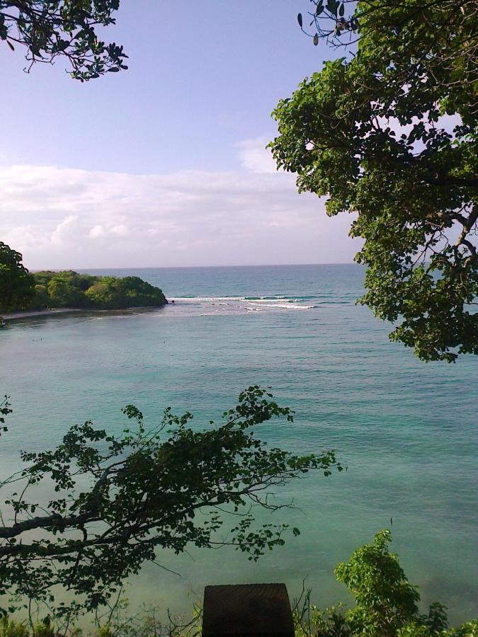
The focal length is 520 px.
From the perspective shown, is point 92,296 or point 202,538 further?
point 92,296

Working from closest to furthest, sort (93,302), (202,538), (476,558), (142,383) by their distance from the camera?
1. (202,538)
2. (476,558)
3. (142,383)
4. (93,302)

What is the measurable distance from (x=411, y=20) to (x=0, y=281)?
18.4 feet

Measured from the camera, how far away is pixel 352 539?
43.9 ft

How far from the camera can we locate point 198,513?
14383mm

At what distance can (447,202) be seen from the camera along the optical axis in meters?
7.55

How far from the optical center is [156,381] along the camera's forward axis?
103 feet

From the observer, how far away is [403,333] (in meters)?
8.95

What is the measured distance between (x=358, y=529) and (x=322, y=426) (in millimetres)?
8653

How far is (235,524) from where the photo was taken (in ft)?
46.5

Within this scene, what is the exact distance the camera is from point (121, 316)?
216ft

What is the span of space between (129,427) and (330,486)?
940 centimetres

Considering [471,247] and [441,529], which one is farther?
[441,529]

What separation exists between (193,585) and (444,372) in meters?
26.0

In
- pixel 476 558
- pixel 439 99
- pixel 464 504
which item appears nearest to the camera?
pixel 439 99

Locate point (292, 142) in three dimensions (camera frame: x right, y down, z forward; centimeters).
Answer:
(78, -258, 757)

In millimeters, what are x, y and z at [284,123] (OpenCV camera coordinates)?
(659, -2837, 7516)

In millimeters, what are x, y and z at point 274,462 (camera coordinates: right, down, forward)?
(437, 1777, 6371)

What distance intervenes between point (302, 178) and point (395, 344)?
3676 centimetres

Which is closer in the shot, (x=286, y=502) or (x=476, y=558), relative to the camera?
(x=476, y=558)

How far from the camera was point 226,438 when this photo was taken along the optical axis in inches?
240

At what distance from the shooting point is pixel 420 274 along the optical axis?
883 cm

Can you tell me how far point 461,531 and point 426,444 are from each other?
7.06 meters
